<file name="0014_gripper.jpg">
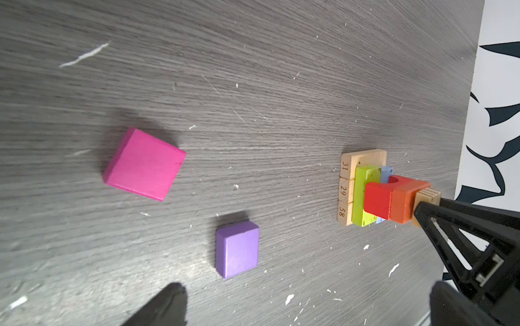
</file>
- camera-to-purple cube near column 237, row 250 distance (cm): 19.3
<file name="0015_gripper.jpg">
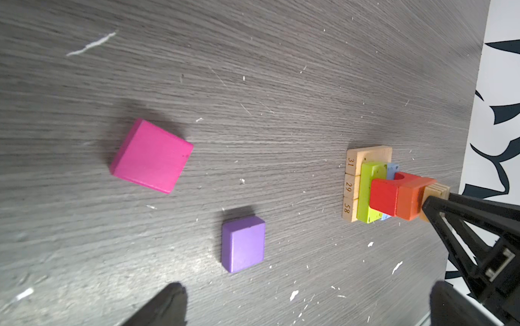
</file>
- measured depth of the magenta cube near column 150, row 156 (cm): 14.7
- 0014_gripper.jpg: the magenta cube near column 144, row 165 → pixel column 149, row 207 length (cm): 3.2
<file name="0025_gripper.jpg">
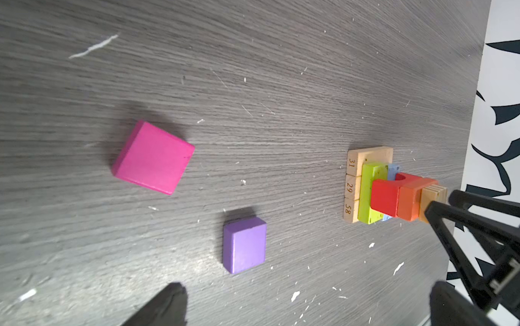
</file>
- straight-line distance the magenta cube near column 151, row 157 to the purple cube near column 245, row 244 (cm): 8.5
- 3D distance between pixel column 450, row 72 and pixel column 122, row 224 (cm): 51.0
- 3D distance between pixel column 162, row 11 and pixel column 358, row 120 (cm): 20.4
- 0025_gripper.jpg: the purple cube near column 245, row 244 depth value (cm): 19.1
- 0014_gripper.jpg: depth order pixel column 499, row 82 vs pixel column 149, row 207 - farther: pixel column 499, row 82
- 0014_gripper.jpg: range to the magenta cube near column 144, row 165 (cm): 15.1
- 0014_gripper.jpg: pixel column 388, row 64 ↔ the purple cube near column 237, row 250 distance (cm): 26.9
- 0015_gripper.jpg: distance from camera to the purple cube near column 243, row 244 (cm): 19.0
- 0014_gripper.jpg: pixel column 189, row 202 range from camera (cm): 18.5
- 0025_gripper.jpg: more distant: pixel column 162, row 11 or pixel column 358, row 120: pixel column 358, row 120
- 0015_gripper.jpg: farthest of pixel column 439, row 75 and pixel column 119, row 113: pixel column 439, row 75
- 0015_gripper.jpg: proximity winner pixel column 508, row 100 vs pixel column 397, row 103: pixel column 397, row 103
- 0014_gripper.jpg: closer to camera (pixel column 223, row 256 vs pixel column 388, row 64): pixel column 223, row 256
